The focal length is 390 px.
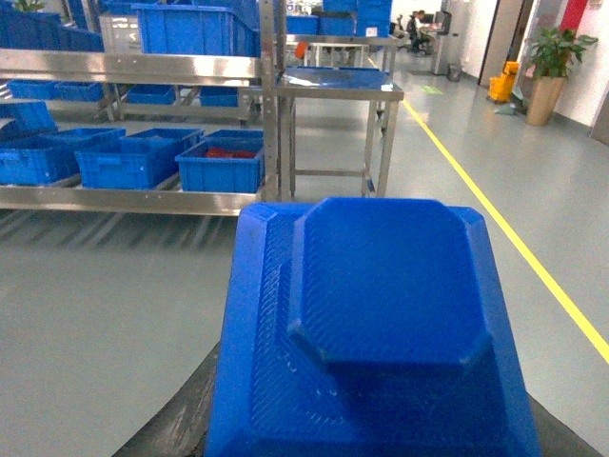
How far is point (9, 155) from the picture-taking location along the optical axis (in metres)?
1.693

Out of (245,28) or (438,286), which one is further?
(245,28)

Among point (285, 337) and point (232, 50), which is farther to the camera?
point (232, 50)

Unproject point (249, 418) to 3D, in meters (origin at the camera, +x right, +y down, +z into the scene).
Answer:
(-0.010, 0.029, 0.061)

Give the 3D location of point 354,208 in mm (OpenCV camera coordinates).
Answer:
(7, -5, 65)

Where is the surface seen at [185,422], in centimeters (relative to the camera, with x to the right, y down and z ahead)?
(-2.2, 3.2, 6.6)

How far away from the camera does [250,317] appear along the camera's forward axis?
0.066 meters

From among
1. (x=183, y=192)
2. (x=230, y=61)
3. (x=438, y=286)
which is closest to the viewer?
(x=438, y=286)

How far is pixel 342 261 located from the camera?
0.062m

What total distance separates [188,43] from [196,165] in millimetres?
476

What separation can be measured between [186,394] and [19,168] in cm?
212.7

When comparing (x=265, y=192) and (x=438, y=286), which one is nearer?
(x=438, y=286)

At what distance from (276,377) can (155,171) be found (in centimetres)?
187.5

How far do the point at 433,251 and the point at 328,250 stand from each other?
0.70 inches

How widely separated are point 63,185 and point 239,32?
103.6cm

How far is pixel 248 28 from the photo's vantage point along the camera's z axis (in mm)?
1642

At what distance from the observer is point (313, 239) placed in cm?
6.2

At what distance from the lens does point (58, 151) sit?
1.770 meters

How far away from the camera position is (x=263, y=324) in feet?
0.215

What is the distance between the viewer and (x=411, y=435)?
6.2 cm

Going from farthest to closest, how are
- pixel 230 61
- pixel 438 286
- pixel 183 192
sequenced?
pixel 183 192 → pixel 230 61 → pixel 438 286

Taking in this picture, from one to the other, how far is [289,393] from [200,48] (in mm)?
1544

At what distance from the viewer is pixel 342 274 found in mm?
61
